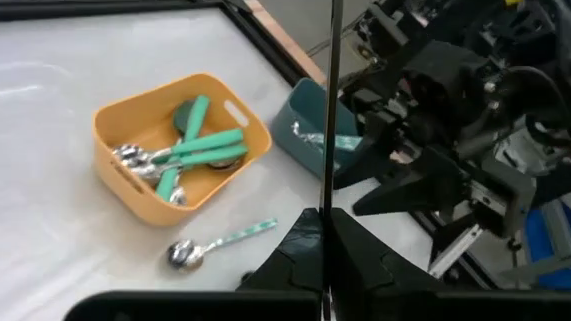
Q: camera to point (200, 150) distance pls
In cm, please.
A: Point (200, 150) sits about 43.8cm away.
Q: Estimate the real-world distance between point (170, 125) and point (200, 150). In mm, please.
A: That's roughly 66mm.
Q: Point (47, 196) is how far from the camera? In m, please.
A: The camera is 0.330m from point (47, 196).
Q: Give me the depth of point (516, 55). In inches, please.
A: 11.2in or so.
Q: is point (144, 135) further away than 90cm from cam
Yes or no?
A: no
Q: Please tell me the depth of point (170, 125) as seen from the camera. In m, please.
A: It's 0.463m away.
